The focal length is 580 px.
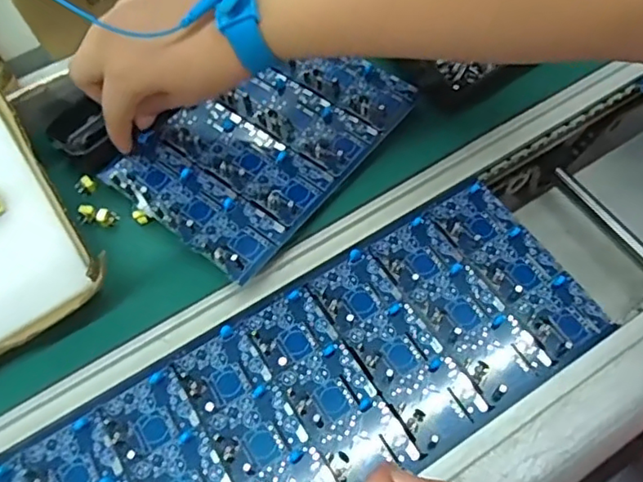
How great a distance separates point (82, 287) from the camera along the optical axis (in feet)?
1.18

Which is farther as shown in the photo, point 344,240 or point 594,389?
point 344,240

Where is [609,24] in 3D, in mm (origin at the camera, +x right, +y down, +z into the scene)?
(138, -104, 276)

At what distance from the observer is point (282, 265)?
38.5 centimetres

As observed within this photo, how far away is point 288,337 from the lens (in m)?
0.37

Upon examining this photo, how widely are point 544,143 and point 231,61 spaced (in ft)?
0.80

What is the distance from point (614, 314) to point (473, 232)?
0.577ft

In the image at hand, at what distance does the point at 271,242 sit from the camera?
36.7cm

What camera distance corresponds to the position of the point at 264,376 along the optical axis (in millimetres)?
358

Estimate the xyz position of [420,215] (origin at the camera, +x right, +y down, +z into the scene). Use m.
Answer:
(0.069, -0.018, 0.405)

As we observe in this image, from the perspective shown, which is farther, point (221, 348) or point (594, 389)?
point (221, 348)

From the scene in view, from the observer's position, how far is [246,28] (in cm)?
31.8

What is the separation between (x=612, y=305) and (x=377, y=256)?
0.750 ft

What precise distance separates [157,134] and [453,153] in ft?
0.70

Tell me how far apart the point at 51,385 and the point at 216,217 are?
142 mm

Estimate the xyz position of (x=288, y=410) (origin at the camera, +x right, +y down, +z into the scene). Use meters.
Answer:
(-0.020, 0.101, 0.347)

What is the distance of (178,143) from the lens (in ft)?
1.34

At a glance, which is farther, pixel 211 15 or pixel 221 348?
pixel 221 348

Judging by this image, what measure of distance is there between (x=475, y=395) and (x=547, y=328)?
0.208 feet

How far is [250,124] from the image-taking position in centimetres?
41.4

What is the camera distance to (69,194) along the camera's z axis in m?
0.42
